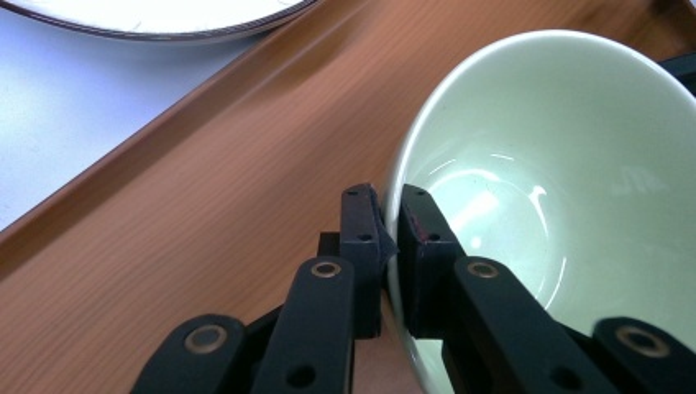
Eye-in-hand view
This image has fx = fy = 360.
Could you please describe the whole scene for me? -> A black two-fingered gripper reaches in from the bottom of the view and straddles the rim of a glossy, pale green bowl on the right. Beneath it is a brown wood-grain surface with a raised edge, and beyond that edge is a pale bluish-white area. Part of a white round dish with a dark rim is visible at the top left.
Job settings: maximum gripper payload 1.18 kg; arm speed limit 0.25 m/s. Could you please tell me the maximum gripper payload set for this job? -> 1.18 kg
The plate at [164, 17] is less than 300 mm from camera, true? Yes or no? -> Yes.
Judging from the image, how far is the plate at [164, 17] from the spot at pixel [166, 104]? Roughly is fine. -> 31 mm.
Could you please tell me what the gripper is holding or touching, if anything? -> The rim of a pale green bowl
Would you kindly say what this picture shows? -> A black robotic gripper has its fingers on either side of the rim of a pale green bowl, above a brown wood-grain surface.
